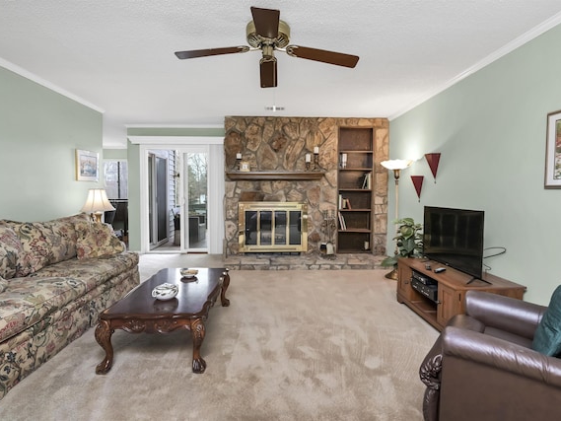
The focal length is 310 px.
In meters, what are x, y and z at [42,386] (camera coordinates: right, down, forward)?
(-1.47, 1.09, 1.98)

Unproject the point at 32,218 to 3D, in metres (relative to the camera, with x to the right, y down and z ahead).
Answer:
(-2.72, 0.09, 3.52)

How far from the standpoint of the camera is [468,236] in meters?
2.59

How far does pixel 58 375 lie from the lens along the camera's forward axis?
2.10 m

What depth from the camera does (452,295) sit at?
98.4 inches

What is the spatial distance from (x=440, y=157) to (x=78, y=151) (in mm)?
4620

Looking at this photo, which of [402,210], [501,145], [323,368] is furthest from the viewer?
[402,210]

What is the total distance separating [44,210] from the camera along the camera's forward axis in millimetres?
3710

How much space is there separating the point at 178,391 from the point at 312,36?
8.81 ft

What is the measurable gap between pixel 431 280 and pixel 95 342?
117 inches

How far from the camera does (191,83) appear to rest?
3606 mm

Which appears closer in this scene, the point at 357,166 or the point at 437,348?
the point at 437,348

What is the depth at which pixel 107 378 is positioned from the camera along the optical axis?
2.08 meters

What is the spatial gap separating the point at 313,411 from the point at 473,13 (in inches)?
108

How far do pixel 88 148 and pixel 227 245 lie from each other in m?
2.51

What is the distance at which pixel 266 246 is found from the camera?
5.30m

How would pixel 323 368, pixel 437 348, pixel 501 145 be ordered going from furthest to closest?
pixel 501 145 → pixel 323 368 → pixel 437 348

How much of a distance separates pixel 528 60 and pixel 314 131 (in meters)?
3.18

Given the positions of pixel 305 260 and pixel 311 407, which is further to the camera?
pixel 305 260

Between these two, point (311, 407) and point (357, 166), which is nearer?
point (311, 407)

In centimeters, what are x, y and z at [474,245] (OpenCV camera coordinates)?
(157, 28, 250)

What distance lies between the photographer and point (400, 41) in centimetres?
256

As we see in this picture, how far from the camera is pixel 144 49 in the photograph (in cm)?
274
